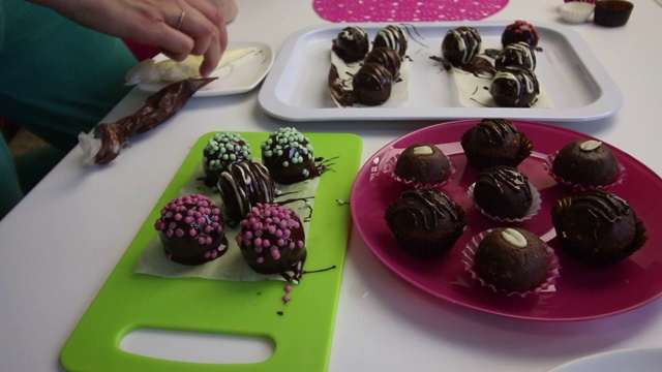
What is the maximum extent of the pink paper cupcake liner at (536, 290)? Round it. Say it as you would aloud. six centimetres
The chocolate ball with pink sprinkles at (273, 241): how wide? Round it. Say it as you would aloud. four centimetres
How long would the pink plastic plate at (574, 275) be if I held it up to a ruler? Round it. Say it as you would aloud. twenty centimetres
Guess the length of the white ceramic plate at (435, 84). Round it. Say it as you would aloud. thirty-three centimetres
